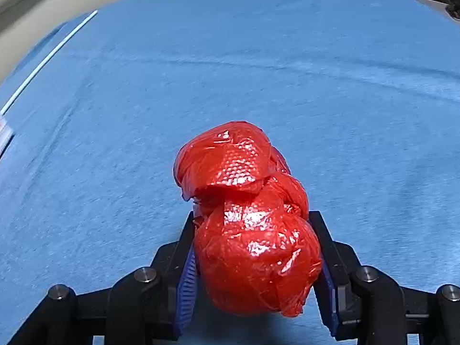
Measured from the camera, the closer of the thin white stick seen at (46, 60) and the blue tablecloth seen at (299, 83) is the blue tablecloth.
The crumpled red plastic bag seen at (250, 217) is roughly 4 cm across.
